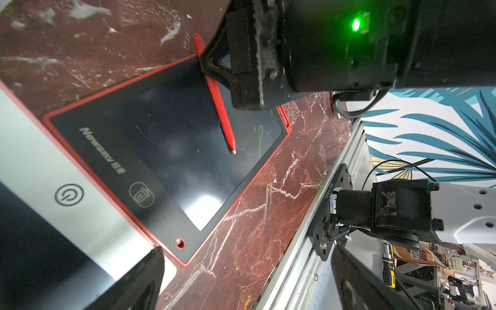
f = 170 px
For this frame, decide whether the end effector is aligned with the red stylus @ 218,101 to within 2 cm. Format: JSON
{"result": false}
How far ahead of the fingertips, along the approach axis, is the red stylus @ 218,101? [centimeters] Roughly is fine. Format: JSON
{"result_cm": 13}
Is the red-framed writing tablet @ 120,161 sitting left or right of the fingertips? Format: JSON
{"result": "left"}
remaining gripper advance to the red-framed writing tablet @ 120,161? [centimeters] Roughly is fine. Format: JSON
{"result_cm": 5}
